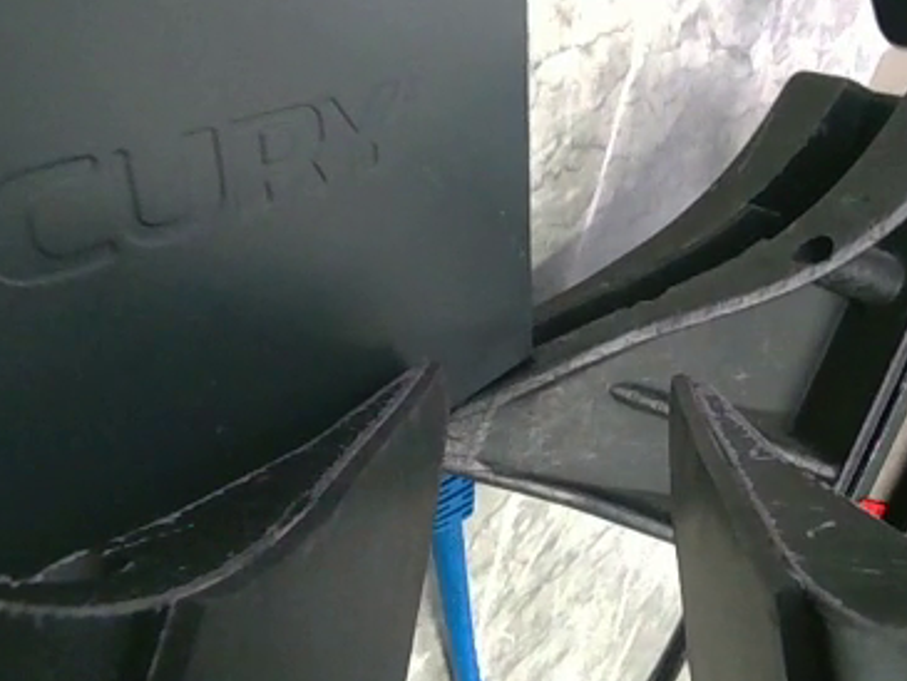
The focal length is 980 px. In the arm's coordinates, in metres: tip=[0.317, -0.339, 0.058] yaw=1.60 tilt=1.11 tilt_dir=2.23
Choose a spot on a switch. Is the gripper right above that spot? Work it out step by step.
Switch: at (123, 48)
Where the gripper would land: (454, 365)
Error right in the image ≈ -0.051 m
Error up in the image ≈ 0.055 m
Image right, in the arm's axes = (cos(yaw), sin(yaw)) = (cos(1.60), sin(1.60)) = (-0.029, 1.000)
Image up, in the arm's axes = (-sin(yaw), cos(yaw)) = (-1.000, -0.029)
Move = error right · image right + error up · image up = -0.051 · (-0.029, 1.000) + 0.055 · (-1.000, -0.029) = (-0.054, -0.053) m
New position = tip + move = (0.317, -0.339) + (-0.054, -0.053) = (0.263, -0.392) m
Length of the move = √((-0.054)² + (-0.053)²) = 0.076 m
Lined up (within 0.02 m)? 0.076 ≥ 0.02, so no
